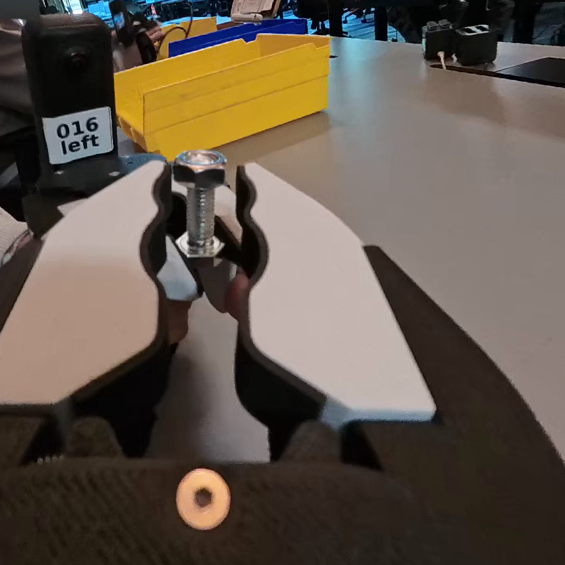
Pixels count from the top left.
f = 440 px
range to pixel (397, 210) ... 40 cm
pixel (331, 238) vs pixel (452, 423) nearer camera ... pixel (452, 423)
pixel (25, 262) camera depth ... 8 cm
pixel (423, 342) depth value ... 8 cm
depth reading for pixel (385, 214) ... 40 cm
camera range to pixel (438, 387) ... 8 cm
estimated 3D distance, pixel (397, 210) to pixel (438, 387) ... 34 cm
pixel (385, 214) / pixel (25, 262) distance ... 35 cm
